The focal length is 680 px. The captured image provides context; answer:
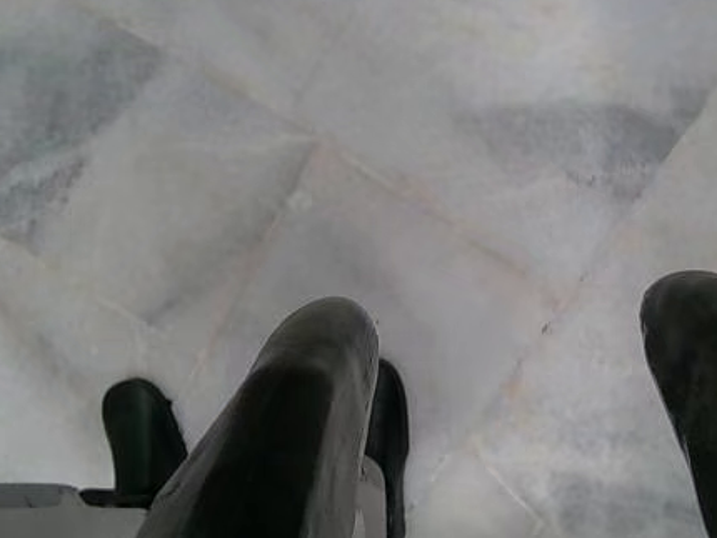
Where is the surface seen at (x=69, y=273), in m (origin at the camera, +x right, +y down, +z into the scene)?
(-0.283, 0.006, 0.683)

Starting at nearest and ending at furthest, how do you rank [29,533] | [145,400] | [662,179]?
[29,533]
[662,179]
[145,400]

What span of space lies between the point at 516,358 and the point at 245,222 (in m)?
0.284

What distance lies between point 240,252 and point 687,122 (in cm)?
42.6

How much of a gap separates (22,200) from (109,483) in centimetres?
29.4

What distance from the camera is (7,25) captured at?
68.8cm

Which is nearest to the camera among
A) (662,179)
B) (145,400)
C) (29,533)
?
(29,533)

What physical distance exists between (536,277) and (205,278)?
313 mm

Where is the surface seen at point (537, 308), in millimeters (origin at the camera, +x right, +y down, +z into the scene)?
(163, 37, 593)

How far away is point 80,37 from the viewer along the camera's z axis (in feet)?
2.210

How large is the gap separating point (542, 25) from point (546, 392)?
1.086ft

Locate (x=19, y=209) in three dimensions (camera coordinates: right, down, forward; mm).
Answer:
(-334, -59, 692)

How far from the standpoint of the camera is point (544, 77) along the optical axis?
590 millimetres

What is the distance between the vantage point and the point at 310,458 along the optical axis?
0.065 meters

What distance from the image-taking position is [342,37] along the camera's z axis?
2.046ft

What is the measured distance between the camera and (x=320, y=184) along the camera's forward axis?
63.2cm

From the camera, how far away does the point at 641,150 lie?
57.7 centimetres

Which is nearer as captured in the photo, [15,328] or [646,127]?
[646,127]

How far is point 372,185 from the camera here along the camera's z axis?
2.042ft

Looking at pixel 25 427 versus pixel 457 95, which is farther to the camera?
pixel 25 427

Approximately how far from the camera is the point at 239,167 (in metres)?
0.646

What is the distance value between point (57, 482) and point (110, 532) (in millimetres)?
193
